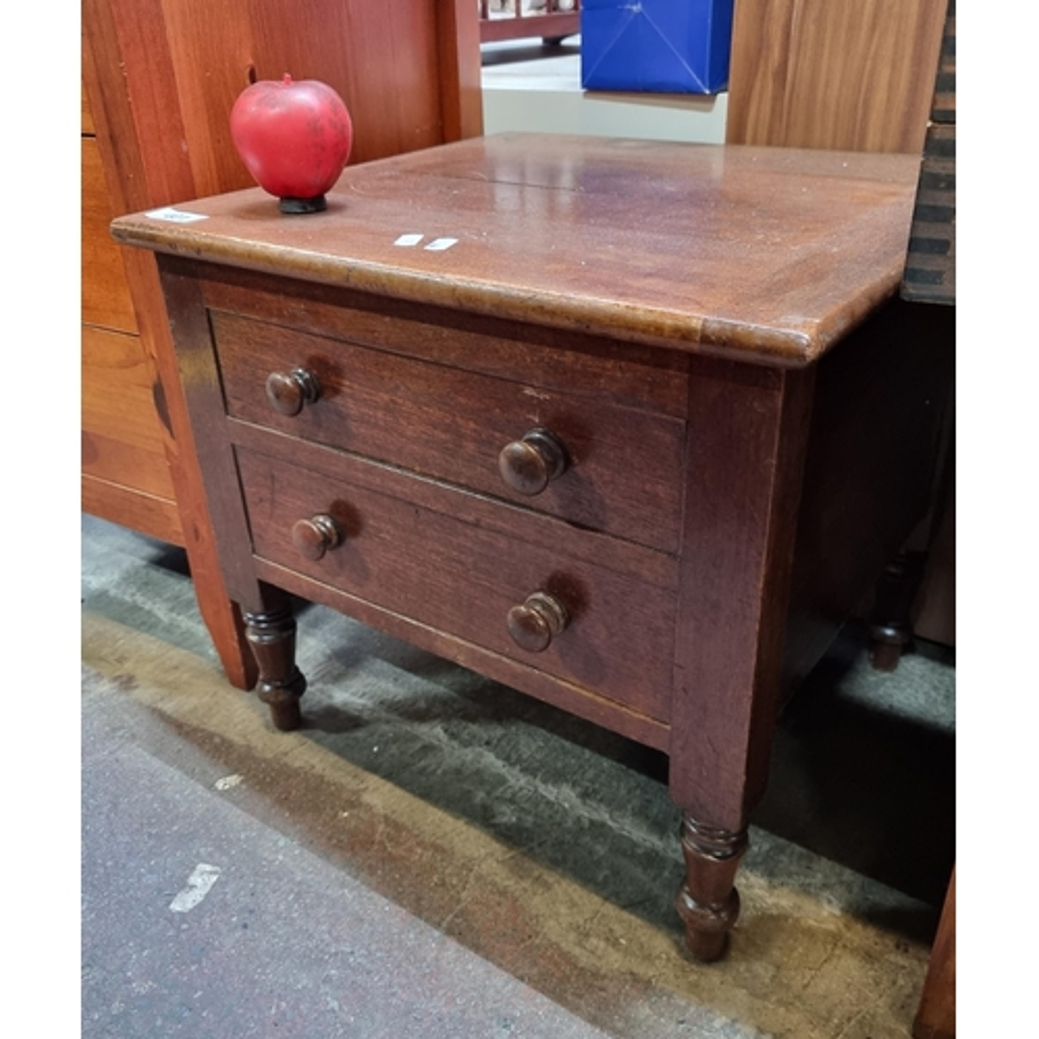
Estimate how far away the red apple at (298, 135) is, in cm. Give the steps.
Endpoints: (289, 74), (289, 213)
Real span ≈ 11.9 cm
Span in the image = 213 − 74 = 139 px
Focal length ≈ 950 px
Depth = focal length × real span ÷ span in the image = 950 × 11.9 ÷ 139 = 81.3 cm
